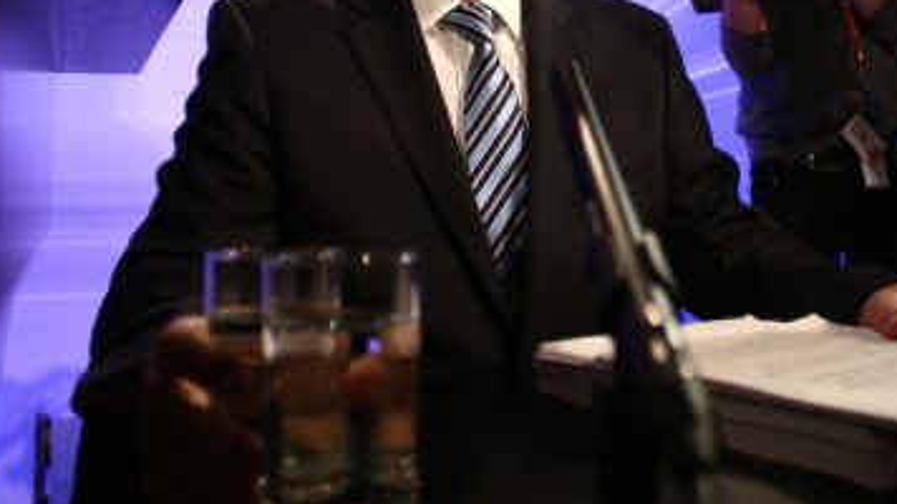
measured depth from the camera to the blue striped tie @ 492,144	37.3 in
